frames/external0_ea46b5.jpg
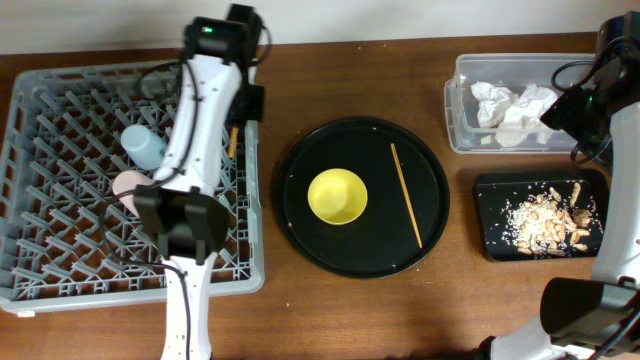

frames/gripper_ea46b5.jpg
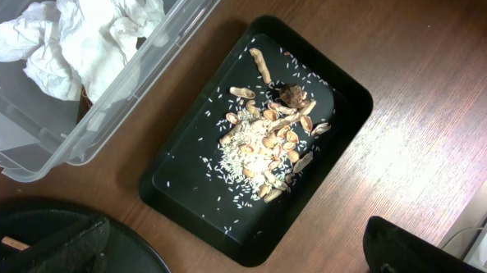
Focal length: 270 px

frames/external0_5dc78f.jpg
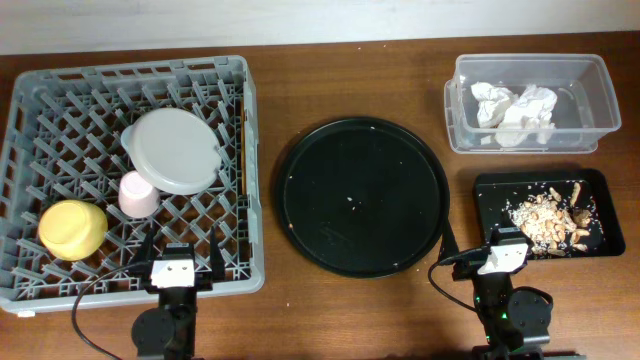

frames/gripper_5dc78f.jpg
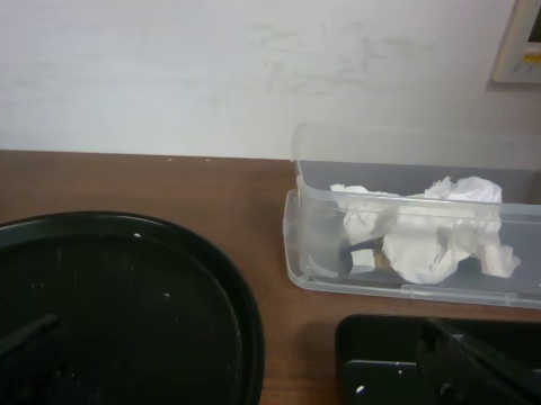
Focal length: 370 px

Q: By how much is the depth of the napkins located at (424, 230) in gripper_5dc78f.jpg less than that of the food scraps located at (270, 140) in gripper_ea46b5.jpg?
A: 51 mm.
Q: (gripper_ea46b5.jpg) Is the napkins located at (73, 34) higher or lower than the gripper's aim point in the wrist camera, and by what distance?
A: 49 mm up.
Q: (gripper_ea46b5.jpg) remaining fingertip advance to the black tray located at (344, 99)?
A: ~278 mm.
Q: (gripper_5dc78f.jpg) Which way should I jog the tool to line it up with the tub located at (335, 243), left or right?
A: Right.
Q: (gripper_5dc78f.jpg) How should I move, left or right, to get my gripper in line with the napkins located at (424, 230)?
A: Right.
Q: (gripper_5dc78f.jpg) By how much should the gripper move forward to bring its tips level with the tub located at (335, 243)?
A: ~208 mm.
